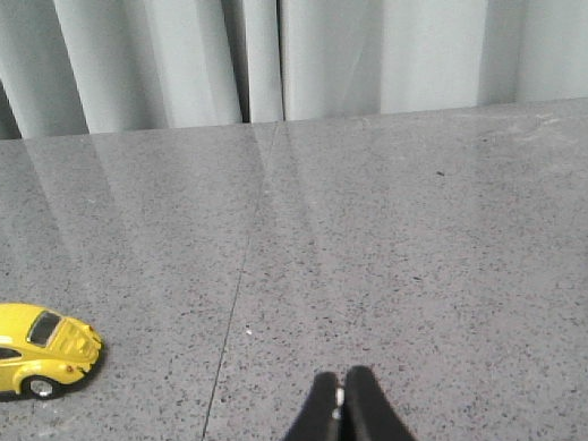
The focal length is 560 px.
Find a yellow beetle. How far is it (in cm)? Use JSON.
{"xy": [39, 352], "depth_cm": 29.9}
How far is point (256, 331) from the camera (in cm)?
34.2
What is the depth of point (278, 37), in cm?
64.7
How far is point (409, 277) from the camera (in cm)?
38.0
